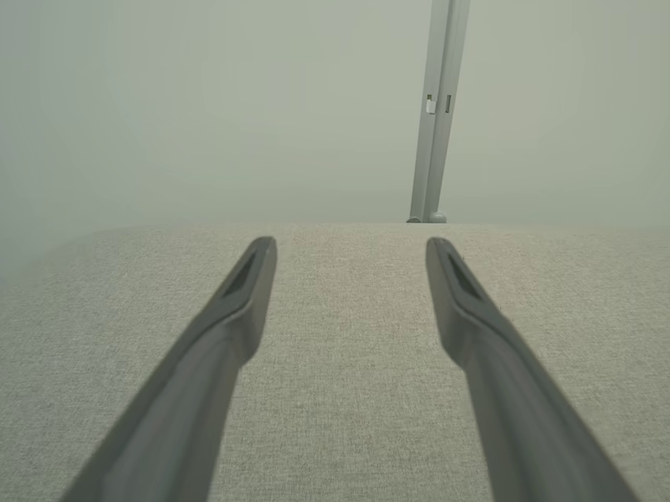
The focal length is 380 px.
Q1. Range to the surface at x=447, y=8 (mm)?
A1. 655

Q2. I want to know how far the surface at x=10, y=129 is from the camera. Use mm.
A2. 724

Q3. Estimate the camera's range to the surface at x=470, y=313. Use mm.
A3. 82

